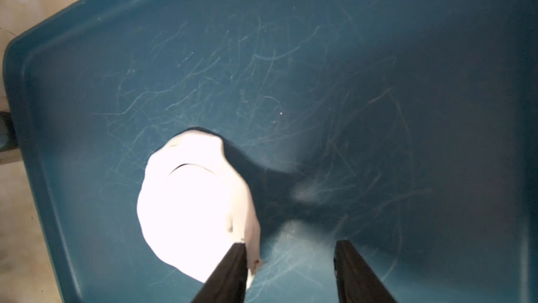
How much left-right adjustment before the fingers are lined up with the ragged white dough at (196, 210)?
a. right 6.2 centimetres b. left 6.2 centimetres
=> b. left 6.2 centimetres
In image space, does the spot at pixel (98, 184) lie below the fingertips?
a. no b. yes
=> a. no
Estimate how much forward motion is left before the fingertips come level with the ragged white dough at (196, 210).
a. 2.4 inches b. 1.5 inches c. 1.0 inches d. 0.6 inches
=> b. 1.5 inches
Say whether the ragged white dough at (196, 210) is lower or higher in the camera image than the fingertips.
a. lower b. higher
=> b. higher
